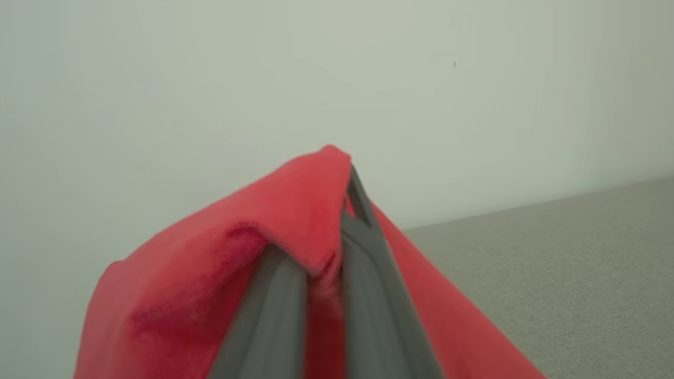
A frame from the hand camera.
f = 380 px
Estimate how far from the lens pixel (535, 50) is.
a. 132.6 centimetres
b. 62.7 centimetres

b

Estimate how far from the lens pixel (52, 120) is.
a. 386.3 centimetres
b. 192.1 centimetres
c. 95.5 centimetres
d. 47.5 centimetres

d

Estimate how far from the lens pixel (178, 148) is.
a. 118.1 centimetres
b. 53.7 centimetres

b

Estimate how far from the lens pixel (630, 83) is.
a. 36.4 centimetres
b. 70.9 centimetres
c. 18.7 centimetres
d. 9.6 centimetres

b

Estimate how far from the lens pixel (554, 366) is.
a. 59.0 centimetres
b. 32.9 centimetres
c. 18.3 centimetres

b

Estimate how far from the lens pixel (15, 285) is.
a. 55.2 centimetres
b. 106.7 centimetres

a

